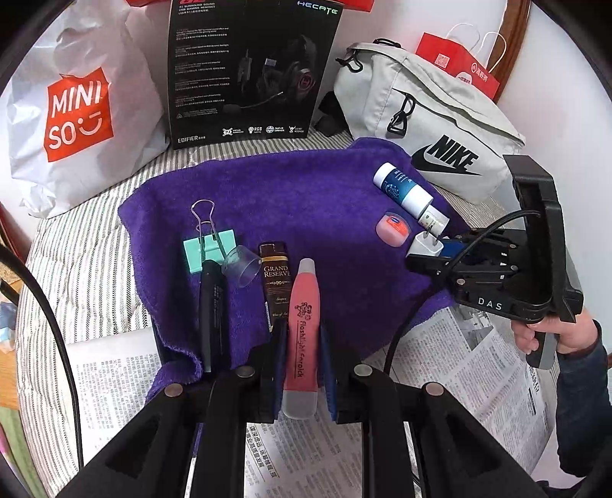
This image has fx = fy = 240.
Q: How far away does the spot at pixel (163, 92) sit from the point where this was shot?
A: about 193 millimetres
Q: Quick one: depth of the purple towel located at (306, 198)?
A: about 245 millimetres
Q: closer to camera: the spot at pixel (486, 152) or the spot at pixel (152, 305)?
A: the spot at pixel (152, 305)
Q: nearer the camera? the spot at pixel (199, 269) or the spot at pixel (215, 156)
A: the spot at pixel (199, 269)
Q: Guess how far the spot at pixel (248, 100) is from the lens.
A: about 251 millimetres
